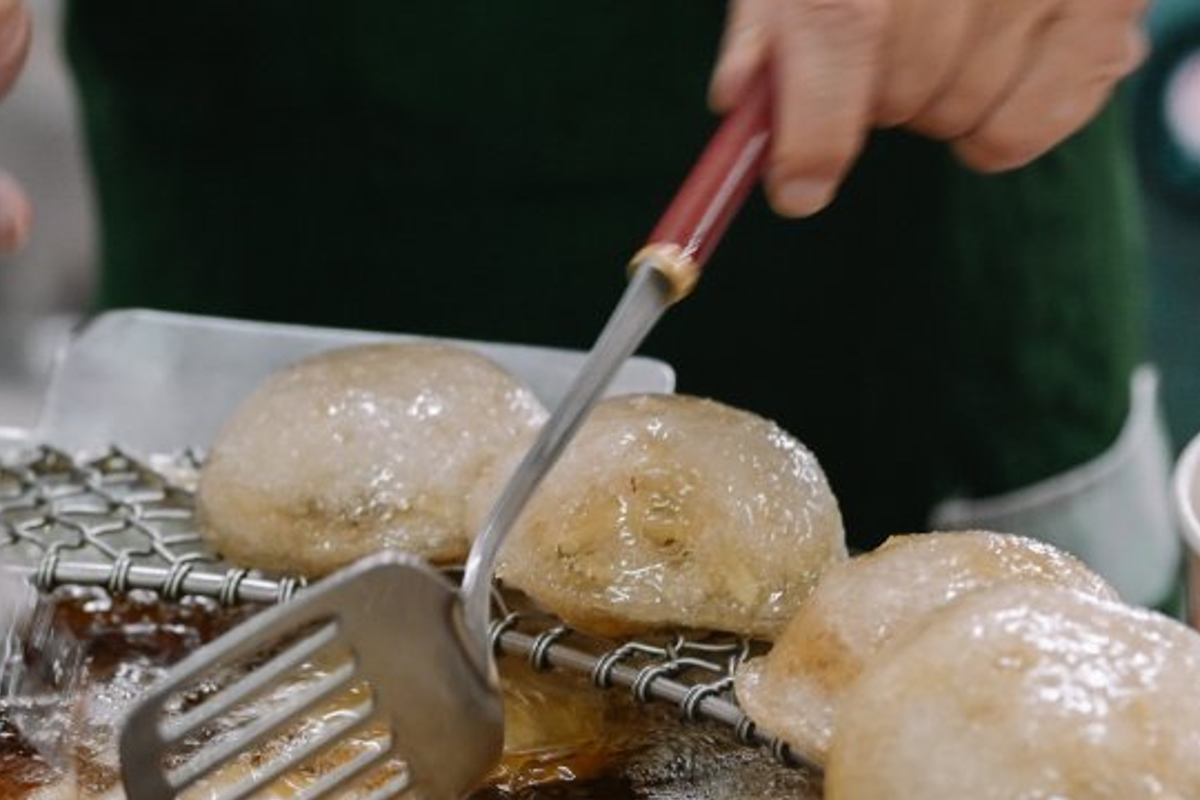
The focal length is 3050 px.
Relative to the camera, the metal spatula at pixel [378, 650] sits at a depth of 0.63 meters.
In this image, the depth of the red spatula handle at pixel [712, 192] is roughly 0.66 meters.
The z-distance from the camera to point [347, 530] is 0.72 meters.
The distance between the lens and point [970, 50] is 0.70 meters.
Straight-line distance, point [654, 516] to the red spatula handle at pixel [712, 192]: 0.07 meters.
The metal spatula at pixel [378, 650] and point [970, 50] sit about 0.21 meters from each other.
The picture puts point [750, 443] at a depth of 0.69 meters.
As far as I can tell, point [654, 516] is 0.68 meters from the camera.
